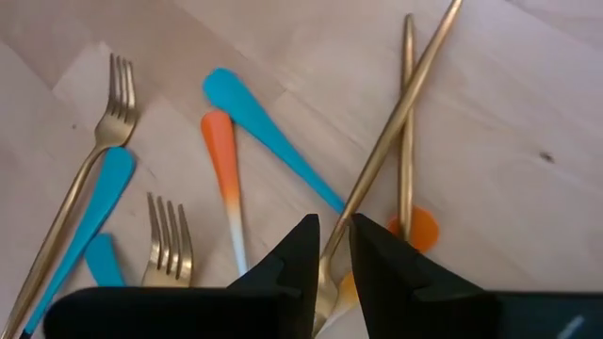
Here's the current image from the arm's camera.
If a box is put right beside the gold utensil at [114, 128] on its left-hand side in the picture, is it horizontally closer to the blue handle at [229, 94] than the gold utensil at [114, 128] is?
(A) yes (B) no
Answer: B
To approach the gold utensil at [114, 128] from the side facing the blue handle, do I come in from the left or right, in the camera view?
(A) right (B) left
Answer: A
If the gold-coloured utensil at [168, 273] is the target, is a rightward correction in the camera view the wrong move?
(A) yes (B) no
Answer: A
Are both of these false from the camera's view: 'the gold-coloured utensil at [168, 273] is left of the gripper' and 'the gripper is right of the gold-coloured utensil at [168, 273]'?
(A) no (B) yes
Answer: A
